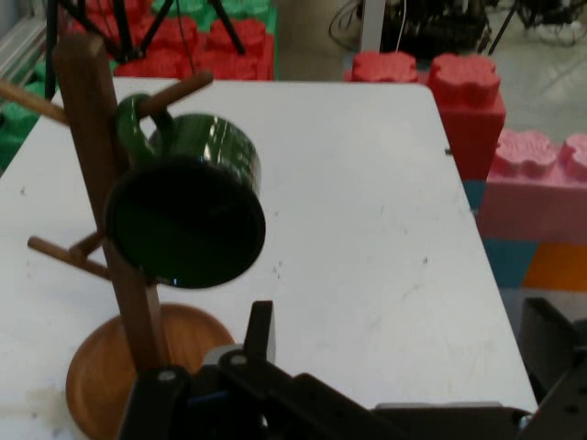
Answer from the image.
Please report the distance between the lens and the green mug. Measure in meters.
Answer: 0.350 metres.
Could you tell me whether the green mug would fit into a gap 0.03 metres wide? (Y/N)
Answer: N.
